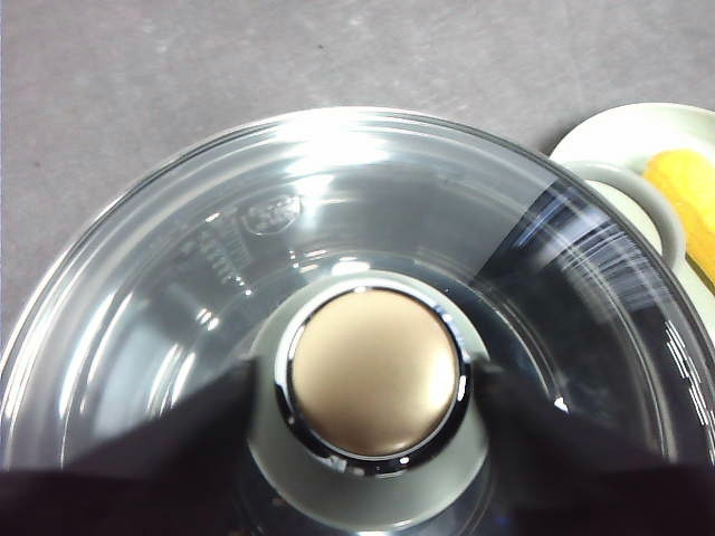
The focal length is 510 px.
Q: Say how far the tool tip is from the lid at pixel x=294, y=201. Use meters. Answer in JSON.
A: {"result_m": 0.097}
